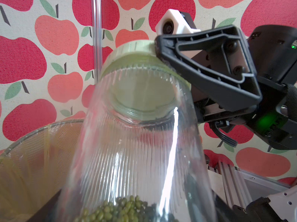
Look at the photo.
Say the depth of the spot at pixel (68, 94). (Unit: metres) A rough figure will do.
0.57 metres, roughly.
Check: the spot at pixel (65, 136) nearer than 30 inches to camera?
Yes
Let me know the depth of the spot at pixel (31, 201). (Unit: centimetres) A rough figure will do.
Looks like 26 centimetres.
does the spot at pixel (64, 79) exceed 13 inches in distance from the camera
Yes
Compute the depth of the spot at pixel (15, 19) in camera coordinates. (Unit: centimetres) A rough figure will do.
34 centimetres.
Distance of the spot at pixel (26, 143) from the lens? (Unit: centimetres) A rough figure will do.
Somewhere near 24 centimetres.
